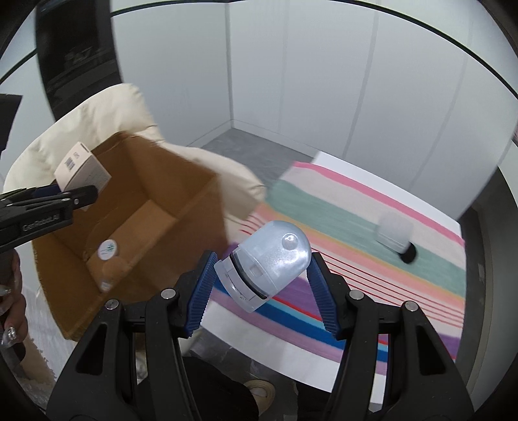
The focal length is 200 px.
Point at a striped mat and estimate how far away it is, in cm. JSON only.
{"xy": [356, 259], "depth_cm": 35.1}
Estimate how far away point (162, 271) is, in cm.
20.4
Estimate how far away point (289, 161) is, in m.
1.294
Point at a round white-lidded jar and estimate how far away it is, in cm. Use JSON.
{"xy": [108, 249], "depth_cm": 36.9}
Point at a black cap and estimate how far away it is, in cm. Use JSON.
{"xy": [409, 254], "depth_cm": 33.3}
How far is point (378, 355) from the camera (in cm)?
22.7
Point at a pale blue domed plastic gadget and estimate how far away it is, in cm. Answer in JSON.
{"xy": [269, 262], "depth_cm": 10.3}
